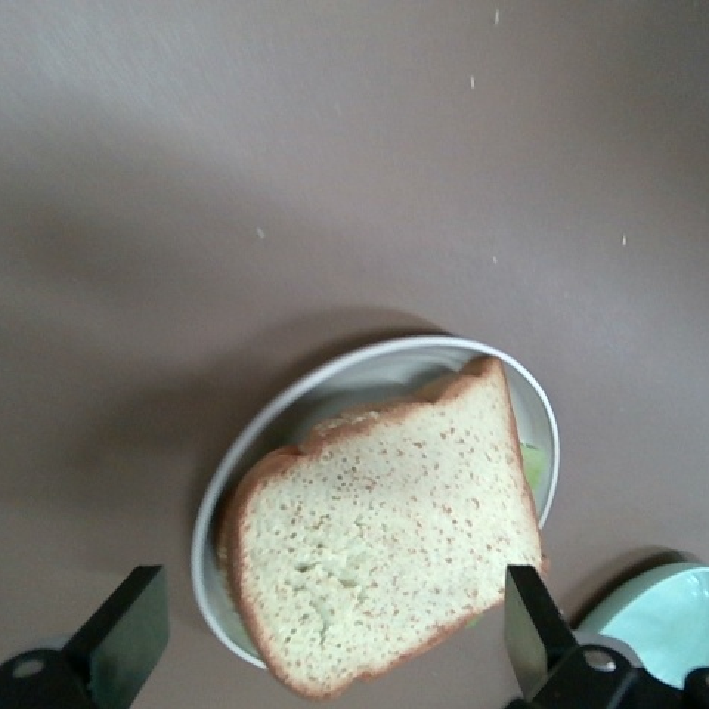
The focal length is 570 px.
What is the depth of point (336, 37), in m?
0.217
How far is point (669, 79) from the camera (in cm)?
29.0
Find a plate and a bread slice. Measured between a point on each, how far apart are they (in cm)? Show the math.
Plate: at (384, 370), depth ≈ 27.0 cm
Bread slice: at (377, 532), depth ≈ 25.9 cm
Offset across the image ≈ 7.3 cm
Depth offset = 27.0 − 25.9 = 1.1 cm
Distance = √(offset across the image² + depth offset²) = √(7.3² + 1.1²) = 7.4 cm
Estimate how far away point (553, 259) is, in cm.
30.3
